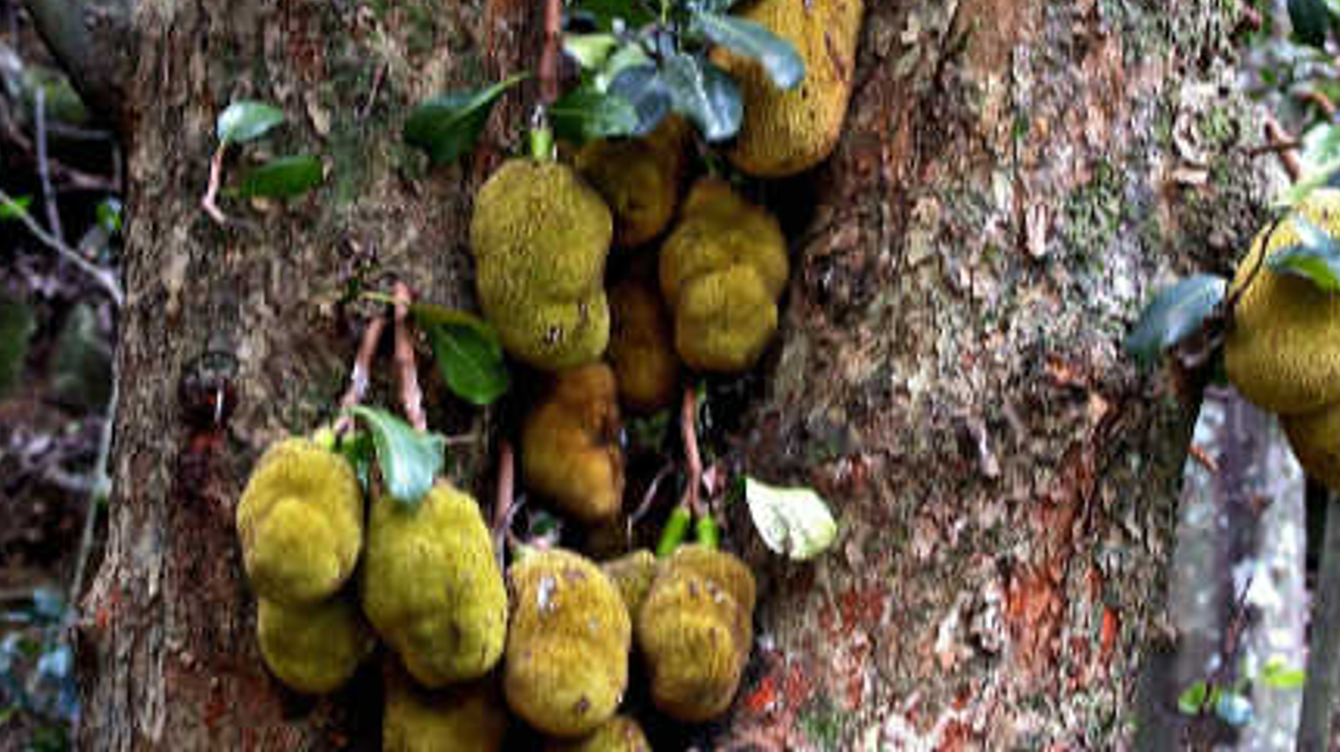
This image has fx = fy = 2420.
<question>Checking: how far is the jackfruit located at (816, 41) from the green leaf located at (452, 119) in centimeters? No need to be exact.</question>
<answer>It comes to 49 centimetres.</answer>
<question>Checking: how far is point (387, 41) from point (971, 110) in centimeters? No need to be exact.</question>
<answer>It comes to 76 centimetres.</answer>
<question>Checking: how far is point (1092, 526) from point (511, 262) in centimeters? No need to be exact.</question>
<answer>It comes to 81 centimetres.</answer>
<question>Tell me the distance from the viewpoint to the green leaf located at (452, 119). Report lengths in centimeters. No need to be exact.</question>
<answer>307 centimetres from the camera.</answer>
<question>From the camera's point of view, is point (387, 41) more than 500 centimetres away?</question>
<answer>No.</answer>
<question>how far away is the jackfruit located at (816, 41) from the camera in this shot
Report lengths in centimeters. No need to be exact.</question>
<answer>About 316 centimetres from the camera.</answer>
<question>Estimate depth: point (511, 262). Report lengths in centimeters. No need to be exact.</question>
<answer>Point (511, 262) sits about 307 centimetres away.</answer>
